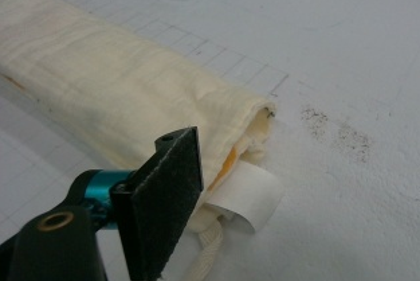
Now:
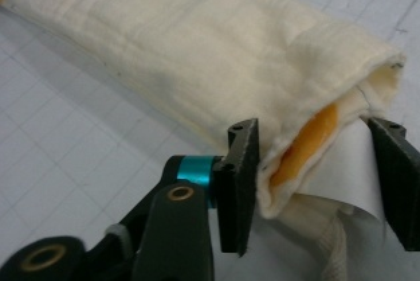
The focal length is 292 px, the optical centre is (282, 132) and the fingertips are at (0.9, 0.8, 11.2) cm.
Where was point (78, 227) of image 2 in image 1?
out of view
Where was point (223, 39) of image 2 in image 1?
[148, 92]
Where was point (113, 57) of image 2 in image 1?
[53, 96]
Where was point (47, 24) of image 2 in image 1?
out of view
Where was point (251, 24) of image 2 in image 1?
[170, 82]
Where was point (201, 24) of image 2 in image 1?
[132, 83]
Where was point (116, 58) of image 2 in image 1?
[55, 98]
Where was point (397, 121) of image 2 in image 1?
[262, 155]
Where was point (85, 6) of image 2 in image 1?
[34, 57]
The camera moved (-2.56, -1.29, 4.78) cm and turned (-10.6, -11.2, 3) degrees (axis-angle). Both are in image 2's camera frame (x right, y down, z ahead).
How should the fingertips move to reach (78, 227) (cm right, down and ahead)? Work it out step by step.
Same point in image 1: out of view, so can't triangulate
Depth by eye ≈ 11.9 cm
Right of the camera = (x − centre x) × depth ÷ focal length = (78 − 282) × 11.9 ÷ 292 = -8.3 cm
Down from the camera = (y − centre y) × depth ÷ focal length = (227 − 132) × 11.9 ÷ 292 = 3.9 cm
From the fingertips = (right, down, depth) − fingertips = (-8.3, 3.9, 11.9) − (0.9, 0.8, 11.2) = (-9.2, 3.1, 0.7) cm
If I closed now, would that point be between the fingertips? no
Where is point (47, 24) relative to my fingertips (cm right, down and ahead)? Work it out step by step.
Same point in image 1: out of view, so can't triangulate
Depth by eye ≈ 17.4 cm
Right of the camera = (x − centre x) × depth ÷ focal length = (47 − 282) × 17.4 ÷ 292 = -14.0 cm
Down from the camera = (y − centre y) × depth ÷ focal length = (24 − 132) × 17.4 ÷ 292 = -6.4 cm
From the fingertips = (right, down, depth) − fingertips = (-14.0, -6.4, 17.4) − (0.9, 0.8, 11.2) = (-14.9, -7.2, 6.2) cm
If I closed now, would that point be between the fingertips? no
